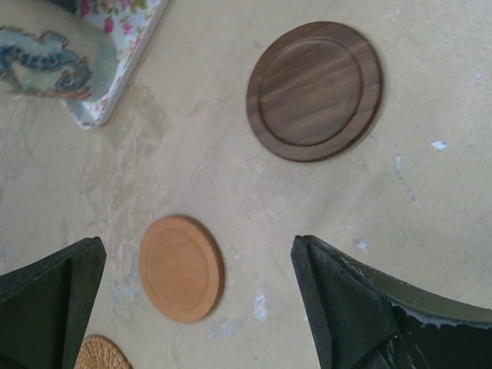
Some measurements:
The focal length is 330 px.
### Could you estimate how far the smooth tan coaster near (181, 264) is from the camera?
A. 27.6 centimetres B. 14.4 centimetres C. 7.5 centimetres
A.

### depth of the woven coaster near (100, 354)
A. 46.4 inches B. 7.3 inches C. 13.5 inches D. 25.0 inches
C.

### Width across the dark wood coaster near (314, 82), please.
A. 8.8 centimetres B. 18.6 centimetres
A.

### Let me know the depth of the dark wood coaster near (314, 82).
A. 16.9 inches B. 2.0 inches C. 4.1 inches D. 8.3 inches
D.

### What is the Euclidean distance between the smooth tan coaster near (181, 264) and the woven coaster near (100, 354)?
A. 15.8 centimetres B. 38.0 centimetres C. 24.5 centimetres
A.

